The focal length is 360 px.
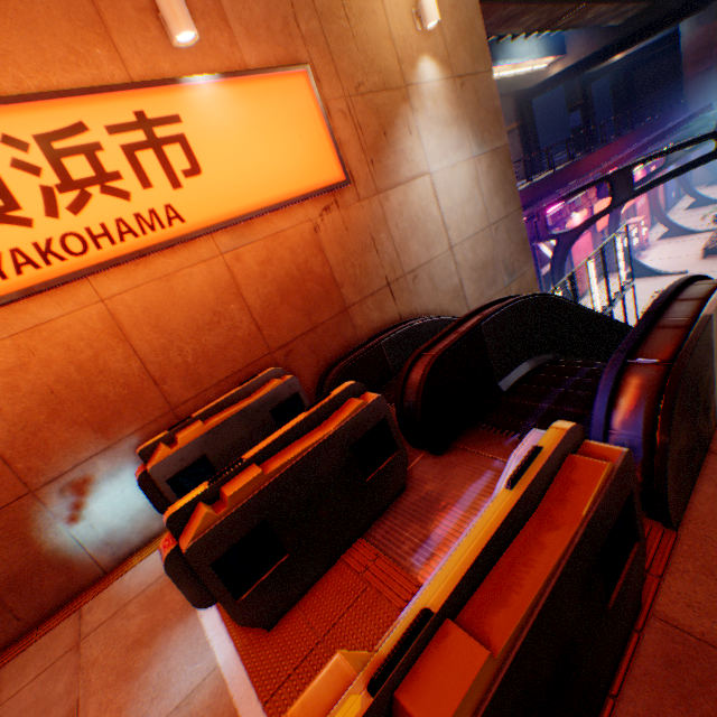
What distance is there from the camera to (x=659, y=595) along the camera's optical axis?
2096 mm

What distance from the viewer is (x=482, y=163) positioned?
26.1 feet

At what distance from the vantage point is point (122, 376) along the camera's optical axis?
4188 millimetres

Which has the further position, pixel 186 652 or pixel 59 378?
pixel 59 378

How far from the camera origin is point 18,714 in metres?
2.99

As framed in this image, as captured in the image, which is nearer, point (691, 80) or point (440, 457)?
point (440, 457)

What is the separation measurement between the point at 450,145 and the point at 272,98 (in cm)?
400

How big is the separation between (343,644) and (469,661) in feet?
5.71

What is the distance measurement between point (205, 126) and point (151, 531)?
16.6 feet

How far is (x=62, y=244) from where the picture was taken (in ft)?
12.0

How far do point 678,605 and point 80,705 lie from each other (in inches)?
170

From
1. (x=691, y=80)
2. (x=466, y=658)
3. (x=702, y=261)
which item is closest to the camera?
(x=466, y=658)

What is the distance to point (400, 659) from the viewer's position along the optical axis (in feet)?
3.90

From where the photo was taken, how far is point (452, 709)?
1.08 m

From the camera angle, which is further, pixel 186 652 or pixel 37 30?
pixel 37 30

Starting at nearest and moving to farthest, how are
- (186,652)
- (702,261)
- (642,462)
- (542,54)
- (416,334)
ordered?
(642,462) < (186,652) < (416,334) < (702,261) < (542,54)

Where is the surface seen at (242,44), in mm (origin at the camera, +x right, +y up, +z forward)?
(-1543, 4181, 4770)

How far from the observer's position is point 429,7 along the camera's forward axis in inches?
244

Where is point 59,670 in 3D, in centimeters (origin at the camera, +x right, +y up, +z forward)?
(-269, -281, 323)

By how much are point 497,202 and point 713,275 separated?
1698cm

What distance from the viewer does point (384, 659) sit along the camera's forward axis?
118cm

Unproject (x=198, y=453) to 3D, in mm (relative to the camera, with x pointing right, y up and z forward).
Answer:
(-1826, -1083, 4102)

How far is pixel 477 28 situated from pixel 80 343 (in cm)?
955
